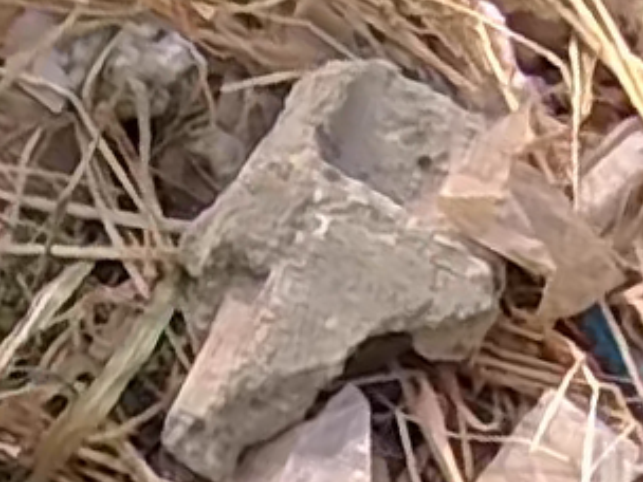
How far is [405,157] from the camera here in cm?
84.8

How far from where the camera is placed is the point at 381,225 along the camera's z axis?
754 millimetres

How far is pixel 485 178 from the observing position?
773mm

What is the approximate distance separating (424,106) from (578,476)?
0.27 meters

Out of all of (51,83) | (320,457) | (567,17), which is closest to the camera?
(320,457)

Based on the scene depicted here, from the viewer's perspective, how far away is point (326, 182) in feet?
2.48

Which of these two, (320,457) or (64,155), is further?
(64,155)

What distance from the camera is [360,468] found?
2.390 feet

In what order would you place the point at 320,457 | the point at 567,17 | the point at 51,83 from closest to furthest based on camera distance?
1. the point at 320,457
2. the point at 51,83
3. the point at 567,17

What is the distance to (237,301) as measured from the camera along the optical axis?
0.77 m

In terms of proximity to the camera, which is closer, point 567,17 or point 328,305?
point 328,305

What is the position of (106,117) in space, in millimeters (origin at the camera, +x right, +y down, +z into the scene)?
(-139, -80, 821)

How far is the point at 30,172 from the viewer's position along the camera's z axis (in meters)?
0.79

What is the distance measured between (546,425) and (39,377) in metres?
0.30

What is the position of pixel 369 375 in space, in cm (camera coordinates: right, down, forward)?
(3.1, 8.7, 82.6)

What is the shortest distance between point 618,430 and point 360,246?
196mm

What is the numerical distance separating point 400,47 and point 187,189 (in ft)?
0.62

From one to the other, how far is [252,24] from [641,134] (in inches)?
11.09

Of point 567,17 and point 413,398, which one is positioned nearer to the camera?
point 413,398

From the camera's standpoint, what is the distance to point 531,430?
0.76 m

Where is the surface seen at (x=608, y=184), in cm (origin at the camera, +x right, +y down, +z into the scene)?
(19.6, -3.8, 86.7)

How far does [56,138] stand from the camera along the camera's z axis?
2.681ft

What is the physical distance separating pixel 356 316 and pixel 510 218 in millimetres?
114
